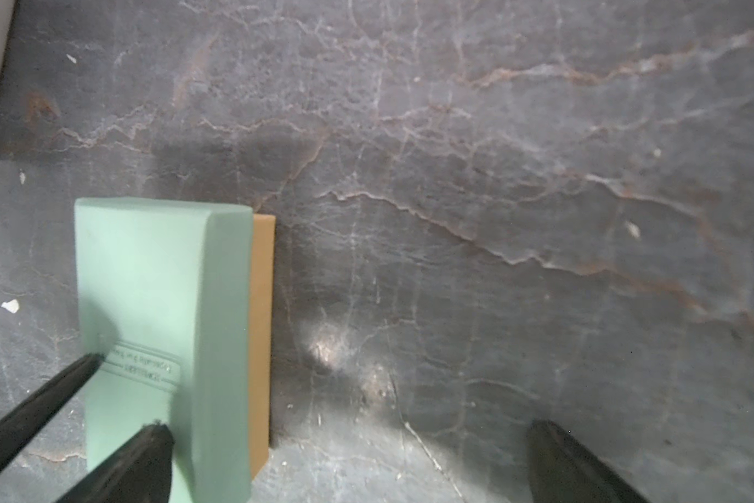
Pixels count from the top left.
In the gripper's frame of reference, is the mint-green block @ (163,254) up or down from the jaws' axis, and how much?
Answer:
up 1.7 inches
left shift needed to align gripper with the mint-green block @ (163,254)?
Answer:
yep
